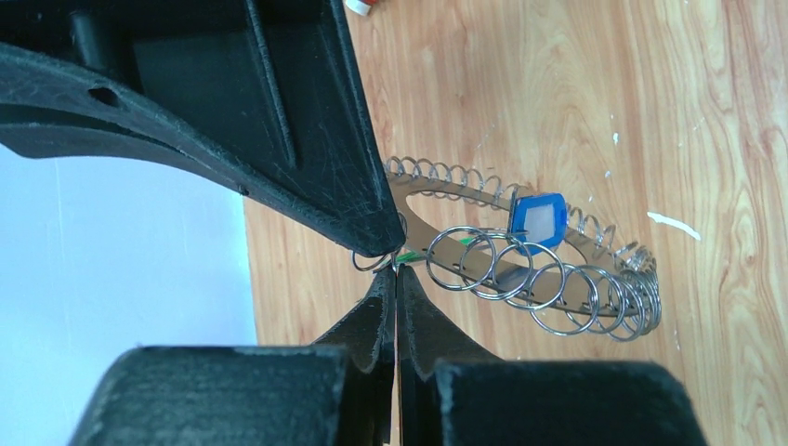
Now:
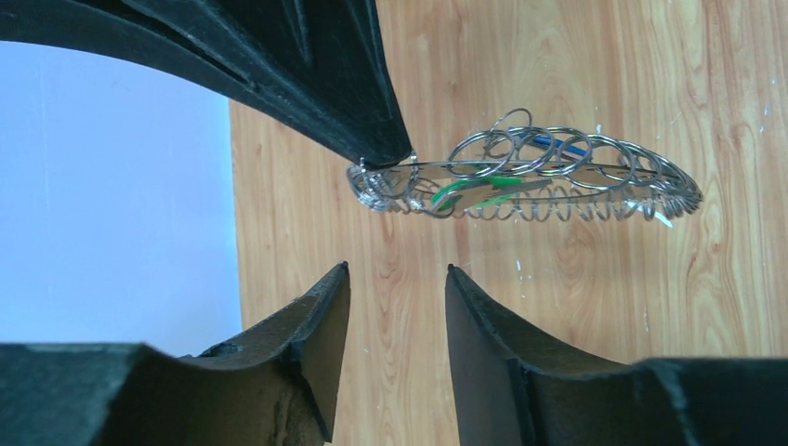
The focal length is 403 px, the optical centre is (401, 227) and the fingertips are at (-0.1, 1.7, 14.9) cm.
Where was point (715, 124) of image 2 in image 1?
[743, 129]
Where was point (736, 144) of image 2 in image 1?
[767, 150]
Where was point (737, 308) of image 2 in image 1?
[777, 324]
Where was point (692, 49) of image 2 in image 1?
[713, 51]
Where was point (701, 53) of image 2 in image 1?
[723, 55]
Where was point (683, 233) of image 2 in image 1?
[713, 245]
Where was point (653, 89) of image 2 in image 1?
[673, 94]
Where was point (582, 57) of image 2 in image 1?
[594, 63]
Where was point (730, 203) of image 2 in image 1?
[763, 213]
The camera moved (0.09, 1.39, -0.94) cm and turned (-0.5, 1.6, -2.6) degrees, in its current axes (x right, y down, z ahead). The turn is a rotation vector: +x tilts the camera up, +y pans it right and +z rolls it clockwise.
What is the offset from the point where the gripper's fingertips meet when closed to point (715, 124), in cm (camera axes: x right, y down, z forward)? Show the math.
In image 1: (743, 129)
Lens distortion: small
With the camera's turn undone = (743, 129) rotated by (0.5, -1.6, 2.6) degrees = (729, 143)
Disparity in y = 143 - 124 = 19 px
Pixels from centre = 143 - 227 = -84 px
Depth = (focal length × move down - pixels from centre × move ahead) / disparity = (403 × 1.39 - (-84) × (-0.94)) / 19 = (560.17 - 78.96) / 19 = 481.21 / 19 = 25.3 cm
Right of the camera ≈ 20.1 cm
Down from the camera ≈ -6.6 cm
From the fingertips = (right, down, depth) - fingertips = (20.1, -6.6, 25.3) - (-0.1, 1.7, 14.9) = (20.2, -8.3, 10.4) cm
Would the fingertips close on that exact spot? no
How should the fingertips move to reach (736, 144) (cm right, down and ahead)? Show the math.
In image 1: (767, 150)
Lens distortion: small
With the camera's turn undone = (767, 150) rotated by (0.5, -1.6, 2.6) degrees = (751, 164)
Disparity in y = 164 - 144 = 20 px
Pixels from centre = 164 - 227 = -63 px
Depth = (focal length × move down - pixels from centre × move ahead) / disparity = (403 × 1.39 - (-63) × (-0.94)) / 20 = (560.17 - 59.22) / 20 = 500.95 / 20 = 25.0 cm
Right of the camera ≈ 21.1 cm
Down from the camera ≈ -5.2 cm
From the fingertips = (right, down, depth) - fingertips = (21.1, -5.2, 25.0) - (-0.1, 1.7, 14.9) = (21.2, -6.9, 10.1) cm
Would the fingertips close on that exact spot? no
